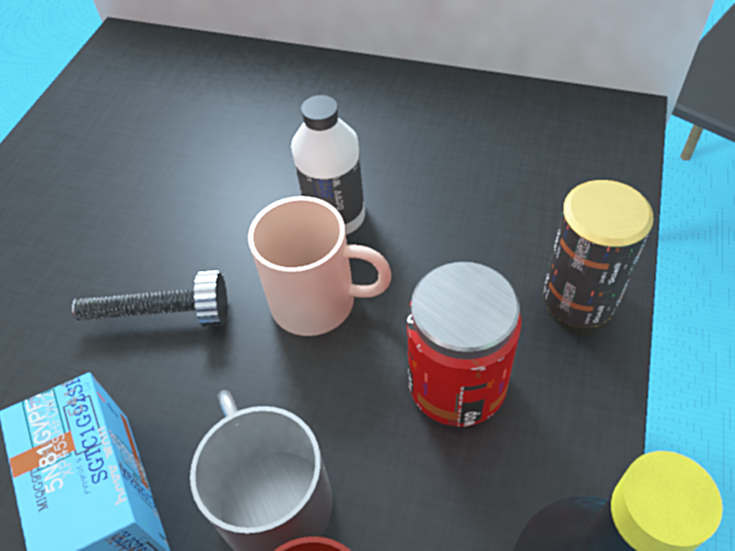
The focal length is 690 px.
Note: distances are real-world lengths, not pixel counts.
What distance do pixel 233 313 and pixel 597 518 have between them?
1.423ft

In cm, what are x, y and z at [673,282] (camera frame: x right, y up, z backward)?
(71.1, -1.7, -159.1)

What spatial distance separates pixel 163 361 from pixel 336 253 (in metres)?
0.188

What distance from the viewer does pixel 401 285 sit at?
636mm

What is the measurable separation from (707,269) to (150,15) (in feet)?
4.362

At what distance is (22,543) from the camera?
521mm

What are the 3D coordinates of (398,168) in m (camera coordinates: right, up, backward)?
(0.033, 0.111, -0.723)

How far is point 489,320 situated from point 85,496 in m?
0.289

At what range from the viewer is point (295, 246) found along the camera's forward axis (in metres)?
0.624

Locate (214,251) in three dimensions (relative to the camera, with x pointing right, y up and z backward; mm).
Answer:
(-147, 23, -673)

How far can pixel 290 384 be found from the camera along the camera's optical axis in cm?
58.4

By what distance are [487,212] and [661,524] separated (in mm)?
491

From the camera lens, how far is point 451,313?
472mm

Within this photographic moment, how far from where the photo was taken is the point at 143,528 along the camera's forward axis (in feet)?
1.510

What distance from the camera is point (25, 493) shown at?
1.509 feet

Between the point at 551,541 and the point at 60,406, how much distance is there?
1.179ft

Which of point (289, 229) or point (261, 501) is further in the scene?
point (289, 229)

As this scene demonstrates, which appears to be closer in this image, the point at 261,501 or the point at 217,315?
the point at 261,501

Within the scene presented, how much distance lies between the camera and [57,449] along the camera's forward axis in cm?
47.6

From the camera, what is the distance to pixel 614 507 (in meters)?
0.228
